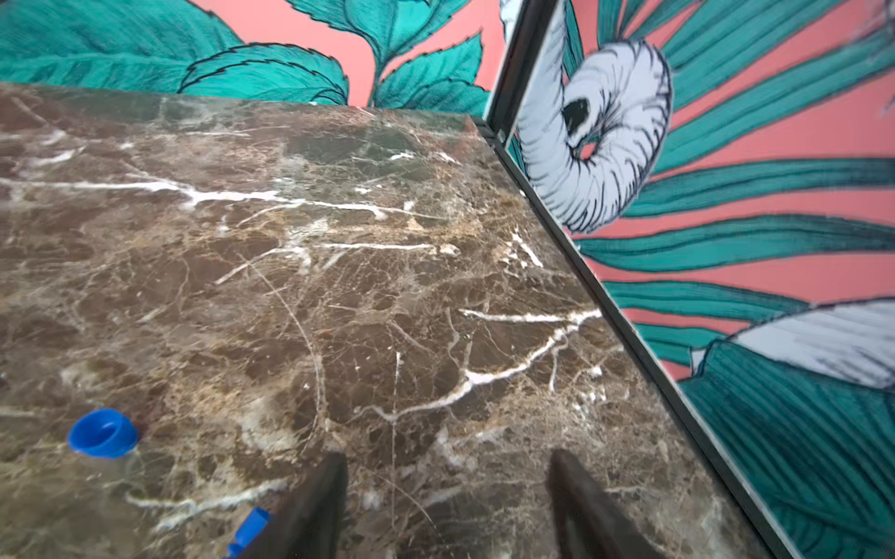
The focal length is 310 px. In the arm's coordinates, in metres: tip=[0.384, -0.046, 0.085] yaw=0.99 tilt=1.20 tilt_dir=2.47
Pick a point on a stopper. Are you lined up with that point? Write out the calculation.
Stopper: at (103, 432)
Going straight down, the gripper lands at: (411, 509)
Error right in the image ≈ -0.133 m
Error up in the image ≈ 0.018 m
Image right, in the arm's axes = (cos(yaw), sin(yaw)) = (cos(0.99), sin(0.99)) = (0.549, 0.836)
Image up, in the arm's axes = (-sin(yaw), cos(yaw)) = (-0.836, 0.549)
Move = error right · image right + error up · image up = -0.133 · (0.549, 0.836) + 0.018 · (-0.836, 0.549) = (-0.088, -0.101) m
Goal = tip + move = (0.384, -0.046) + (-0.088, -0.101) = (0.296, -0.147) m
Distance to move = √((-0.088)² + (-0.101)²) = 0.134 m
Lined up (within 0.02 m)? 0.134 ≥ 0.02, so no
